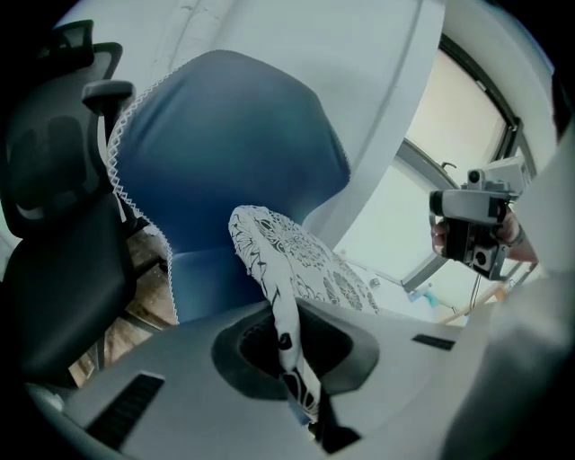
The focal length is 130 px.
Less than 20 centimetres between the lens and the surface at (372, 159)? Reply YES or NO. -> NO
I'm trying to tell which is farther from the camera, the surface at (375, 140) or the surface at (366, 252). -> the surface at (366, 252)
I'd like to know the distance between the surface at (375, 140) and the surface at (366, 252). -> approximately 82.5 centimetres
